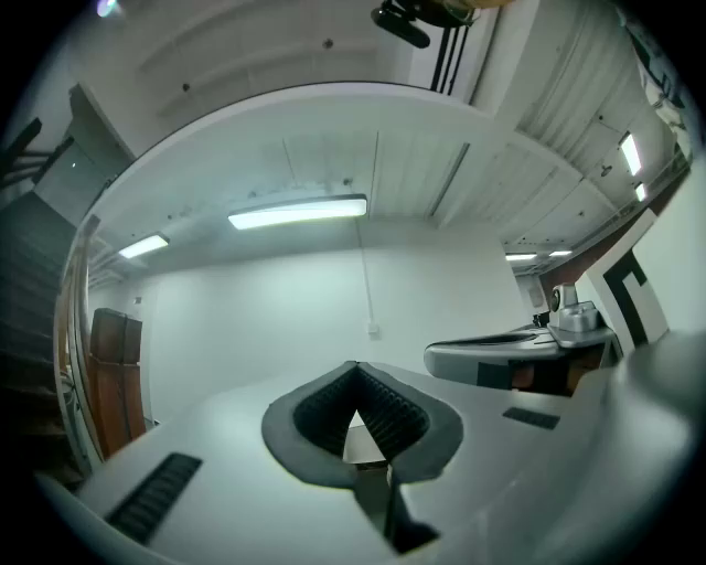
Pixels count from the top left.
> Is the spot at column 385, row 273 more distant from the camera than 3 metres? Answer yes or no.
no
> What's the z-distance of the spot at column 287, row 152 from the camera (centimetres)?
about 106.2 centimetres
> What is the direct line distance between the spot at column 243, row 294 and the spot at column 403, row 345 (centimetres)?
about 170.1 centimetres
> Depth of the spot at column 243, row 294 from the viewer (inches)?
about 62.1 inches
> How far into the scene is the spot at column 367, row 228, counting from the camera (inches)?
about 74.7 inches
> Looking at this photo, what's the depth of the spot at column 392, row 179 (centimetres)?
about 142.9 centimetres
